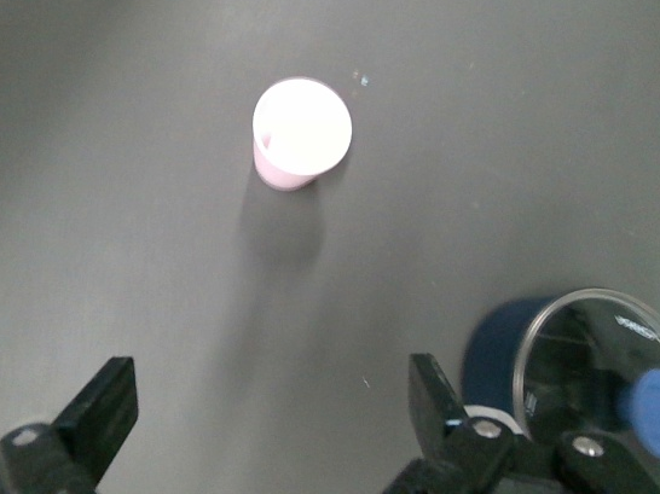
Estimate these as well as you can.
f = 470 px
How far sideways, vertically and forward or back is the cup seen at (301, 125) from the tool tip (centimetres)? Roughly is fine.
1 to the right, 11 up and 24 forward
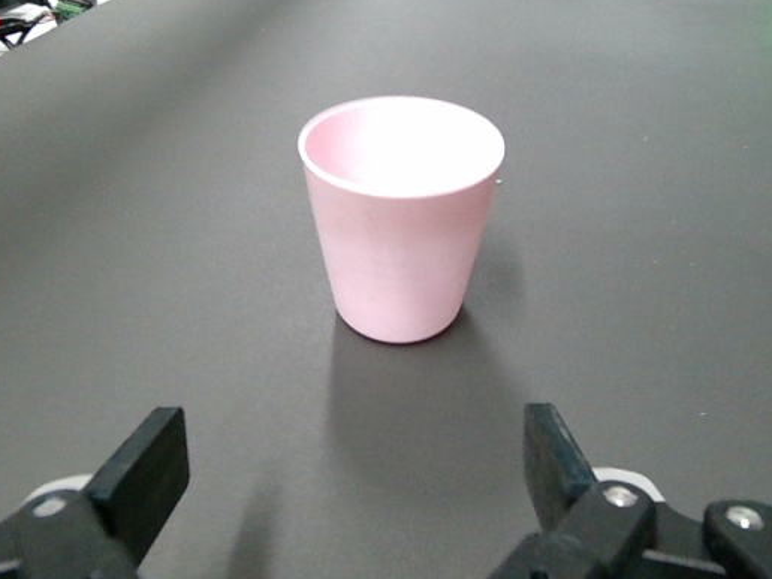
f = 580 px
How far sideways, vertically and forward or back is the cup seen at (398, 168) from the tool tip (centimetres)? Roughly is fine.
1 to the right, 8 up and 9 forward
